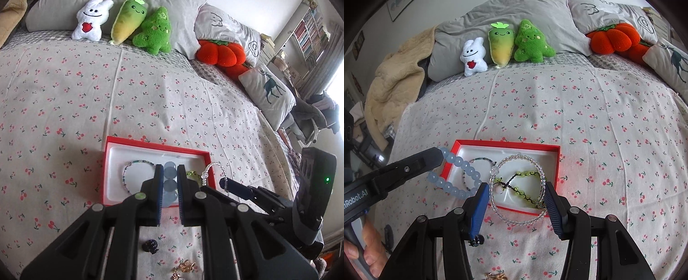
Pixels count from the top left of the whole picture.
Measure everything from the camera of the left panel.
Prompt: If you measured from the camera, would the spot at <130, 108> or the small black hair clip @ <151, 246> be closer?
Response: The small black hair clip @ <151, 246>.

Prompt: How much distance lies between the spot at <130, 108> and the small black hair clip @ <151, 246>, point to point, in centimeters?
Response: 26.0 centimeters.

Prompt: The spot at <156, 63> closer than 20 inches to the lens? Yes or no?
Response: Yes.

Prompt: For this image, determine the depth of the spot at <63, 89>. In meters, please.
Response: 0.212 meters.

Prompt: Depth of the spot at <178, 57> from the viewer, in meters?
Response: 0.578 meters.

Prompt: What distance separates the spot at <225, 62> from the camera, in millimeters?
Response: 640 millimeters.

